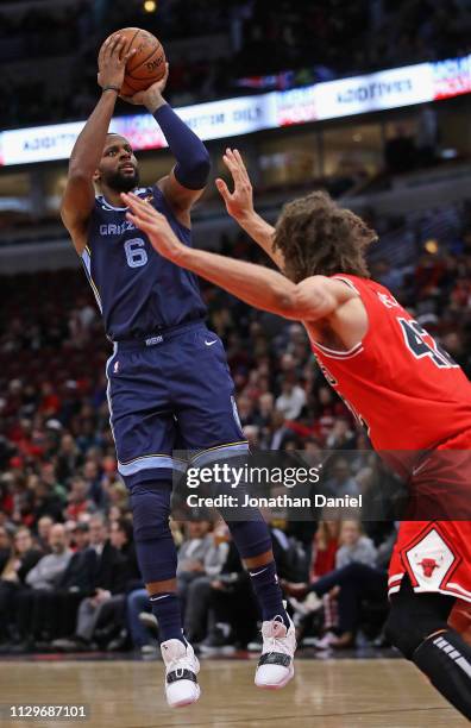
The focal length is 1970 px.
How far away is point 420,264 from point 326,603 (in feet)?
50.3

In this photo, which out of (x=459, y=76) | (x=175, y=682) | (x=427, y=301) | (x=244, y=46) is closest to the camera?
(x=175, y=682)

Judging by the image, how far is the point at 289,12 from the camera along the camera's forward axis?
4622 centimetres

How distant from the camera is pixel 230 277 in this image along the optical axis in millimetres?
6908

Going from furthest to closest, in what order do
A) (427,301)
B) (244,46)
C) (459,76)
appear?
1. (244,46)
2. (459,76)
3. (427,301)

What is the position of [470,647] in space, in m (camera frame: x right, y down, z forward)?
(0.82, 0.98, 6.83)

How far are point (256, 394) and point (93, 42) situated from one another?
85.8ft

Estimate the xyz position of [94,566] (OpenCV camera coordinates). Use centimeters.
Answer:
(-149, 214, 2078)

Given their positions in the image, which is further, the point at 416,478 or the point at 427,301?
the point at 427,301

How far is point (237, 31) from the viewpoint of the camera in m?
48.4

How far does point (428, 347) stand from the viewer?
721 cm

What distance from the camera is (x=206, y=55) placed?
162 ft

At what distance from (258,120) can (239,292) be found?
35.0m

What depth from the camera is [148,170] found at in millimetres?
51376

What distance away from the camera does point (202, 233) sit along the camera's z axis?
45970 millimetres

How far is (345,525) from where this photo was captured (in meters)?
17.9

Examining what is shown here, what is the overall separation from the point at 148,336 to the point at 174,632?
1.37 metres

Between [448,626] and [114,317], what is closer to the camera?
[448,626]

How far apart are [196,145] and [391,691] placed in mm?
4179

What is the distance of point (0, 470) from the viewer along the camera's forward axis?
31045mm

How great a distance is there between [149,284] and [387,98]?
99.9 ft

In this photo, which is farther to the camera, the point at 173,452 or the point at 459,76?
the point at 459,76

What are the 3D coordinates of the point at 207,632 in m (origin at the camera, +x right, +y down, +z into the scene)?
(-0.27, 2.62, 19.21)
